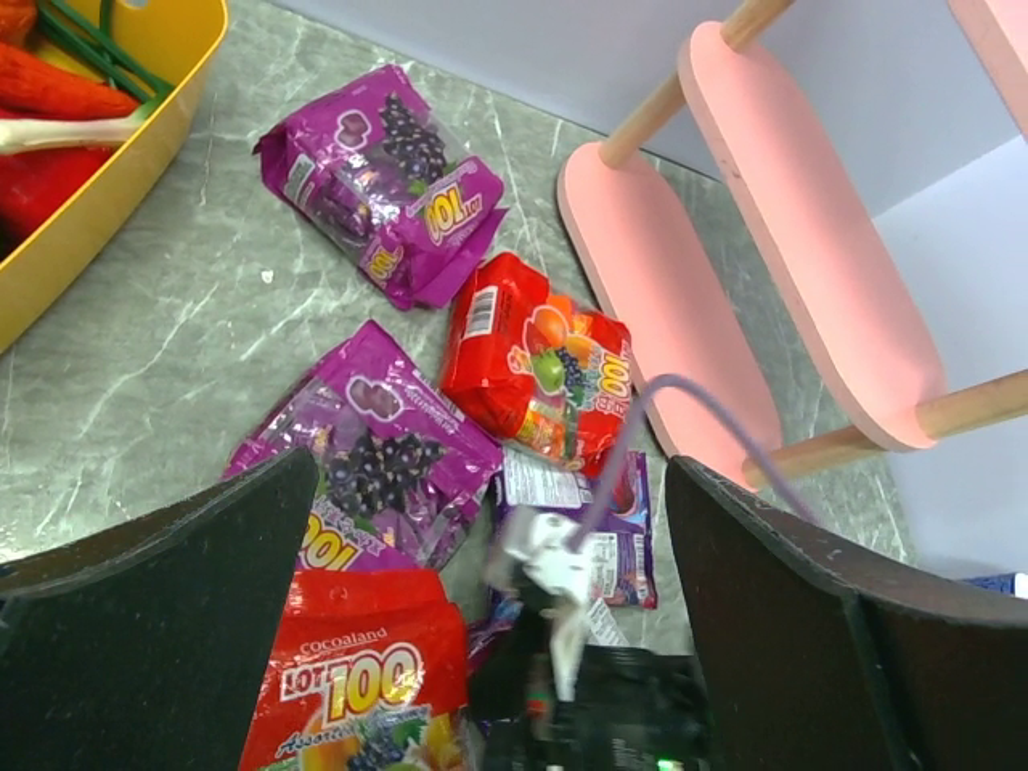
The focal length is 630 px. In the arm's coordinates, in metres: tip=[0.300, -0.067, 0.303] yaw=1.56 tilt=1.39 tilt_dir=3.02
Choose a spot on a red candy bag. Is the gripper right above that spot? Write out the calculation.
Red candy bag: pixel (537, 370)
Where the gripper would land: (248, 604)
Gap right in the image ≈ 0.164 m
Gap up in the image ≈ 0.178 m
Image right, in the arm's axes = (cos(yaw), sin(yaw)) = (cos(1.56), sin(1.56)) = (0.011, 1.000)
Image up, in the arm's axes = (-sin(yaw), cos(yaw)) = (-1.000, 0.011)
Move = gap right × image right + gap up × image up = 0.164 × (0.011, 1.000) + 0.178 × (-1.000, 0.011) = (-0.176, 0.166) m
Goal = tip + move = (0.300, -0.067) + (-0.176, 0.166) = (0.124, 0.099) m
Distance to move = √((-0.176)² + 0.166²) = 0.242 m
Lined up (within 0.02 m)? 0.242 ≥ 0.02, so no
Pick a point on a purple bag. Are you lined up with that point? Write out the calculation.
Purple bag: pixel (362, 161)
Where the gripper would land: (248, 604)
Gap right in the image ≈ 0.005 m
Gap up in the image ≈ 0.291 m
Image right, in the arm's axes = (cos(yaw), sin(yaw)) = (cos(1.56), sin(1.56)) = (0.011, 1.000)
Image up, in the arm's axes = (-sin(yaw), cos(yaw)) = (-1.000, 0.011)
Move = gap right × image right + gap up × image up = 0.005 × (0.011, 1.000) + 0.291 × (-1.000, 0.011) = (-0.291, 0.008) m
Goal = tip + move = (0.300, -0.067) + (-0.291, 0.008) = (0.009, -0.059) m
Distance to move = √((-0.291)² + 0.008²) = 0.291 m
Lined up (within 0.02 m)? 0.291 ≥ 0.02, so no
